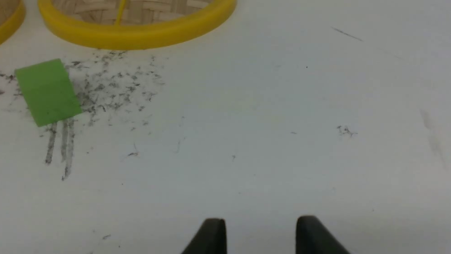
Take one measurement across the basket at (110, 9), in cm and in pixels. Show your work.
Actual span ≈ 20.3 cm
Edge pixels: (40, 10), (233, 10)
Span in pixels = 233 - 40 = 193 px
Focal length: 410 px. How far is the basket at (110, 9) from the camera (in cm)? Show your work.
Distance from the camera = focal length · actual span / span in pixels = 410 · 20.3 / 193 = 43.1 cm
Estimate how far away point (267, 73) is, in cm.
37.6
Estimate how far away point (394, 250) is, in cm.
24.2
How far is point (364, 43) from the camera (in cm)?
41.2
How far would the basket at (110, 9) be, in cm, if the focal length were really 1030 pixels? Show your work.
Distance from the camera = focal length · actual span / span in pixels = 1030 · 20.3 / 193 = 108.3 cm
